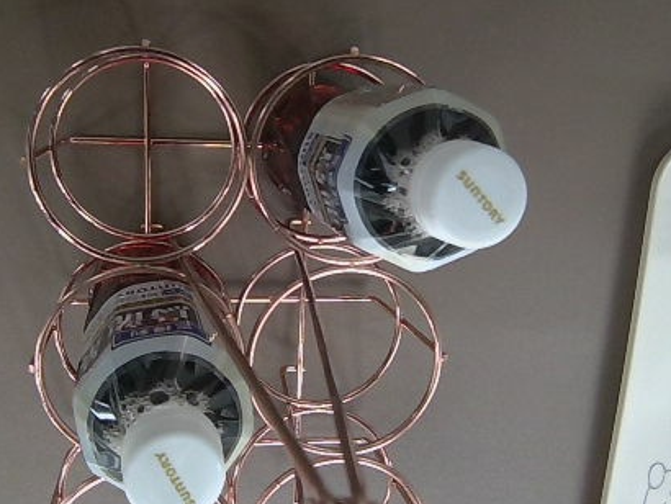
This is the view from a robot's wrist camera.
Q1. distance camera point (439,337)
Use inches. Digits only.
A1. 18.3

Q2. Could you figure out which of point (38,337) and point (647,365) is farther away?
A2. point (647,365)

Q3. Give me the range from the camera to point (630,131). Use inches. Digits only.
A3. 18.0

